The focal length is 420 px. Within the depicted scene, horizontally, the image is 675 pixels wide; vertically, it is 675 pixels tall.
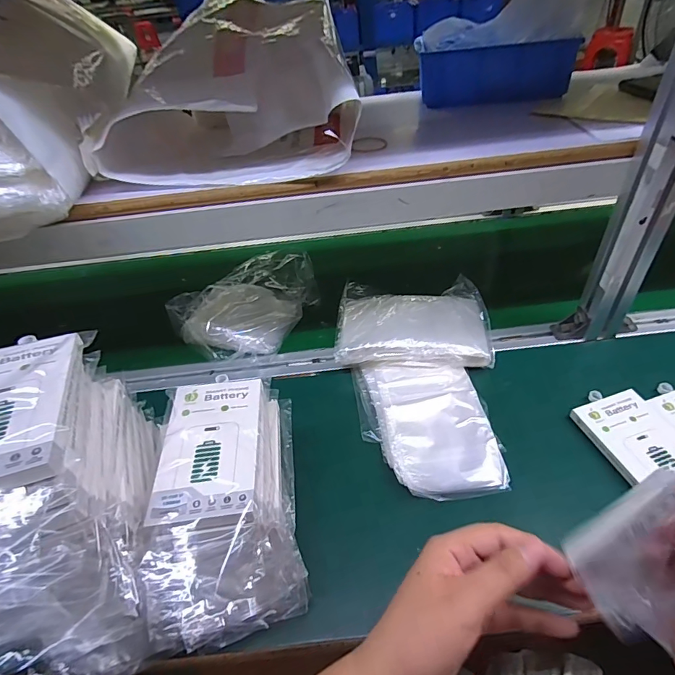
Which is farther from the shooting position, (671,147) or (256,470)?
(671,147)

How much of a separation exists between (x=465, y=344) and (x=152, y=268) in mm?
581

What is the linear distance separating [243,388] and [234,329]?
0.687ft

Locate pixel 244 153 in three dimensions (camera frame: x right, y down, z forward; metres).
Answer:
(-0.103, -0.205, 0.481)

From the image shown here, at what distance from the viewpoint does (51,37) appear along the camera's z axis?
49.2 centimetres

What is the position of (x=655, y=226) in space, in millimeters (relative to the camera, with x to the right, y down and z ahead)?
(328, -114, 419)

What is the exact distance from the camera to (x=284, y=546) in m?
0.341

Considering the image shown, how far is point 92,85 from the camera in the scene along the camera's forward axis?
1.635ft

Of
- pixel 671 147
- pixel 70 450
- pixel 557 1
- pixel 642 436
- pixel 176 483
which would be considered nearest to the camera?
pixel 70 450

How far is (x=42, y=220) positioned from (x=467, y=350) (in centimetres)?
45.2

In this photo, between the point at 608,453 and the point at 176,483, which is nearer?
the point at 176,483

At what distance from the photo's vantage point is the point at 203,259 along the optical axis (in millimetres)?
791

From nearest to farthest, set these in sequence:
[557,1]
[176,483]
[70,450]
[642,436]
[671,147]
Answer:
[70,450]
[176,483]
[671,147]
[642,436]
[557,1]

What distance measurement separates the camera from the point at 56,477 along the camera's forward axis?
25.5cm

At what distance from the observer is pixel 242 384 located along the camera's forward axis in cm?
39.6

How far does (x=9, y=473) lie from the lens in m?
0.249

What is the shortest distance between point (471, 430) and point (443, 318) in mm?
157

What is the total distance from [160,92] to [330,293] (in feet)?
1.084

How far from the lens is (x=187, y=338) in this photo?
0.584 metres

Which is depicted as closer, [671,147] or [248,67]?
[671,147]

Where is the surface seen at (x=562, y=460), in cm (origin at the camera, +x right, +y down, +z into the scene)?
(24.0, 13.1, 43.0)

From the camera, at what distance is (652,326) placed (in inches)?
21.07

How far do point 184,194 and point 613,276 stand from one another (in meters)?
0.476
